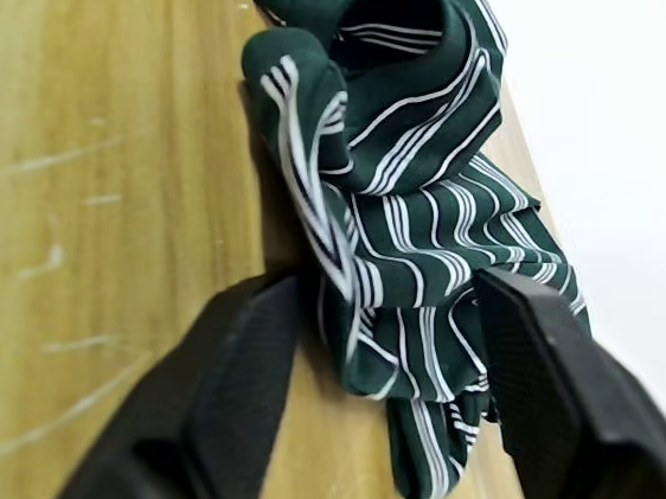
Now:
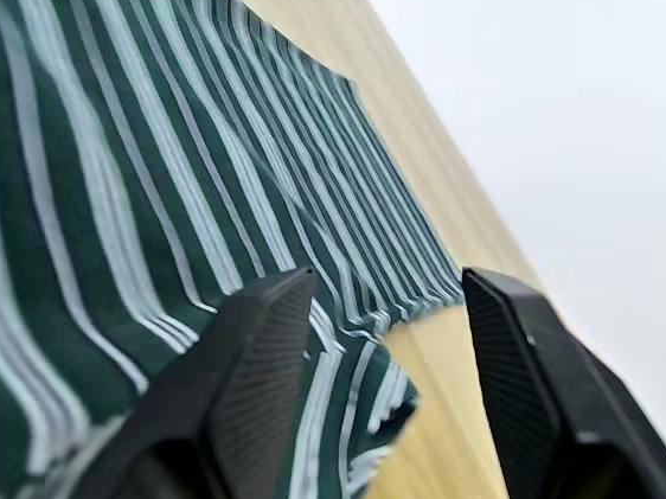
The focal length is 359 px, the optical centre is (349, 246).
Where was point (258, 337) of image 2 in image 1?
on the gripper
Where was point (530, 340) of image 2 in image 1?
on the gripper
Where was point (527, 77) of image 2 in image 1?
out of view
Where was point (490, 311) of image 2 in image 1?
on the gripper
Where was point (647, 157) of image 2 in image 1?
out of view
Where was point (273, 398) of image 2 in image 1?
on the gripper
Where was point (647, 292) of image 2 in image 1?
out of view
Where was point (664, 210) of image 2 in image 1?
out of view
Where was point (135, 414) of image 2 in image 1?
on the gripper
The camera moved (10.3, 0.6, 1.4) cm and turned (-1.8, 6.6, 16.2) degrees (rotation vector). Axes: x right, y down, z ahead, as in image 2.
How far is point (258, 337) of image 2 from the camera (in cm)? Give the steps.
Match in image 1: it moves with the camera, so can't triangulate
Estimated depth: about 6.7 cm
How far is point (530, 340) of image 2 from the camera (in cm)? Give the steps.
Match in image 1: it moves with the camera, so can't triangulate
Estimated depth: about 6.3 cm
